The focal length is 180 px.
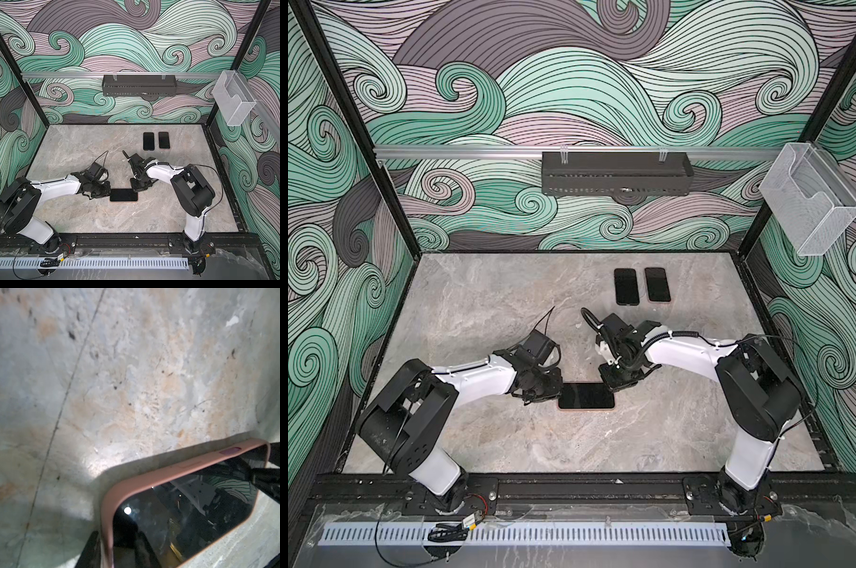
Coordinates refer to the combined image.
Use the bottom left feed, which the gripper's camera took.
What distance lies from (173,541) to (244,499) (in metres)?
0.08

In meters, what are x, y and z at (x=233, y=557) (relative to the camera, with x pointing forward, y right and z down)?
(0.209, 0.104, 0.138)

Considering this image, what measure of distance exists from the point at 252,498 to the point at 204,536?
61mm

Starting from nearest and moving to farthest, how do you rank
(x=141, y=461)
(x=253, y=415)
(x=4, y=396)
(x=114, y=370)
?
(x=4, y=396) < (x=114, y=370) < (x=141, y=461) < (x=253, y=415)

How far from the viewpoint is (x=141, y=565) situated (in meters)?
0.07

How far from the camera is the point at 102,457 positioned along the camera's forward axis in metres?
0.08

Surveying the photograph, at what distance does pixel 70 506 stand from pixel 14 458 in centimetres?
3.3

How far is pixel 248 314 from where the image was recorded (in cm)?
12.0

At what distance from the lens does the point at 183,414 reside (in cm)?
10.8

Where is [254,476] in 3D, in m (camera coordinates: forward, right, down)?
(0.149, 0.088, 0.036)

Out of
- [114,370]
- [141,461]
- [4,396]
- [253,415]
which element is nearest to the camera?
[4,396]

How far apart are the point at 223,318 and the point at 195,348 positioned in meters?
0.03

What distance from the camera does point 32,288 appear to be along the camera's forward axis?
55mm

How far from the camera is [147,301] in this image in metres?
0.08

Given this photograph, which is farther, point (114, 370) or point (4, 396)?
point (114, 370)

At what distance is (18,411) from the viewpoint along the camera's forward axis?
0.06 metres

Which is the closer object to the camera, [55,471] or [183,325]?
[55,471]

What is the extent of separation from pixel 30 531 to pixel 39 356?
6.8 centimetres

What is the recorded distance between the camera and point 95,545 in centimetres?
7.7

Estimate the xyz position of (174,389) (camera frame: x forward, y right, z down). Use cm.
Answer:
(10.0, 1.7, -1.9)

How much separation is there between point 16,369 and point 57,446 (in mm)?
30

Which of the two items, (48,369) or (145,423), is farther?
(145,423)

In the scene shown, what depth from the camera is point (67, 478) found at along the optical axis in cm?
7.5
